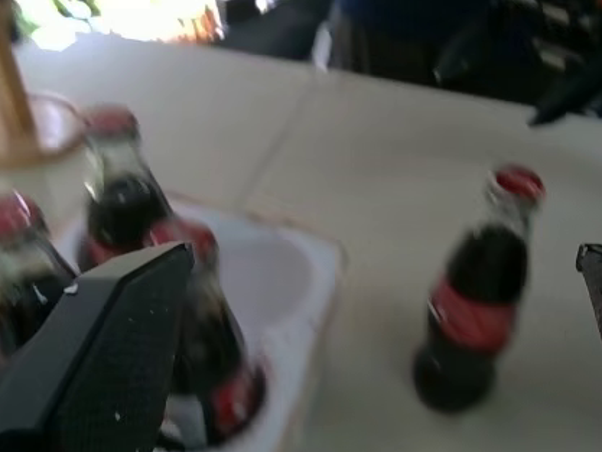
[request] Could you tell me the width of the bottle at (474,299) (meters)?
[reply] Probably around 0.04 meters.
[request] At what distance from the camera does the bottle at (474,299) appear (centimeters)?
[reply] It's roughly 32 centimeters from the lens.
